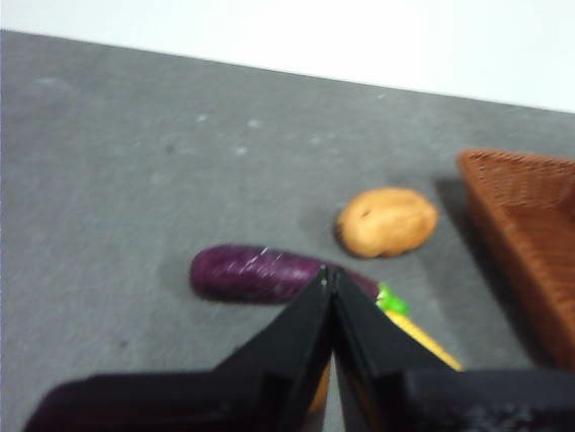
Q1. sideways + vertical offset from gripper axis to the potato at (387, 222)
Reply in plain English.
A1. To center the potato at (387, 222) on the tool axis, the gripper moves 1.9 inches right and 3.9 inches down.

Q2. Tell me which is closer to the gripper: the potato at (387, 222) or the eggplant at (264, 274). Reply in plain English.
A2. If you compare the potato at (387, 222) and the eggplant at (264, 274), the one nearest the gripper jaws is the eggplant.

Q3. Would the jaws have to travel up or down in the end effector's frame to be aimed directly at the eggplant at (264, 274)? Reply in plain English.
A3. In the gripper frame, pointing straight at the eggplant at (264, 274) requires the gripper to move down.

